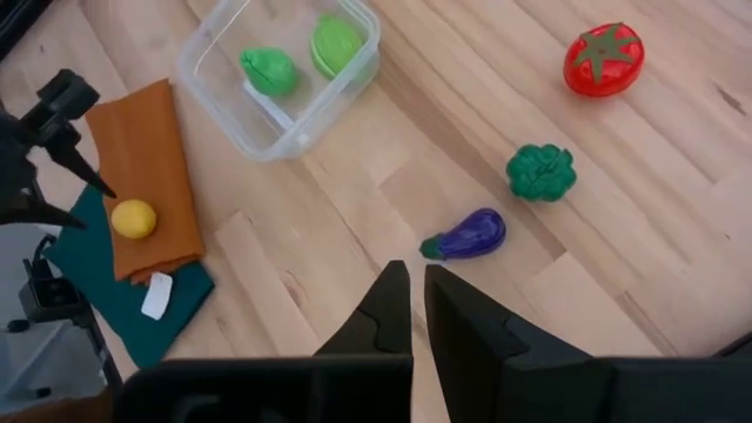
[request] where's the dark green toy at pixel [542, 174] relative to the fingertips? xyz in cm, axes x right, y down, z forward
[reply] (11.3, -4.9, 16.9)
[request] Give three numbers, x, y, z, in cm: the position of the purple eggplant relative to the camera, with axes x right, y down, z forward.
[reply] (8.2, 1.9, 31.2)
